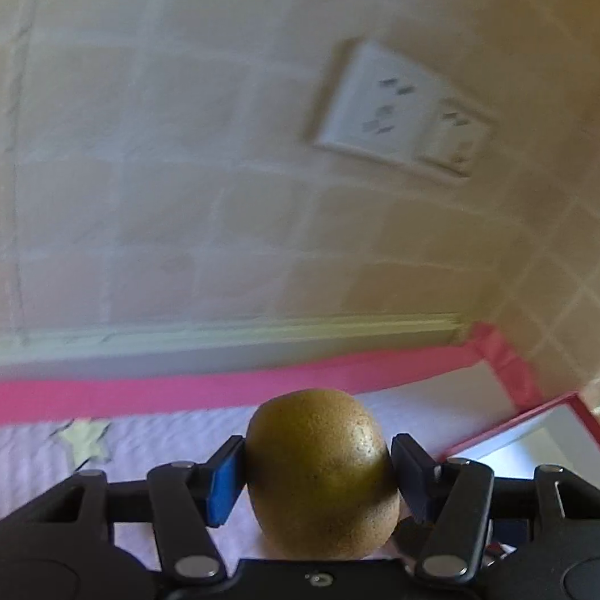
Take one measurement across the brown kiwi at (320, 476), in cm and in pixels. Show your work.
Real size: about 4.5 cm
Edges: (250, 495), (389, 458)
Size in pixels = sqrt((389 - 250)^2 + (495 - 458)^2) = 144 px
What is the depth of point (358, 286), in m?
0.424
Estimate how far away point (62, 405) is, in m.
0.278
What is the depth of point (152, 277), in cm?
30.7
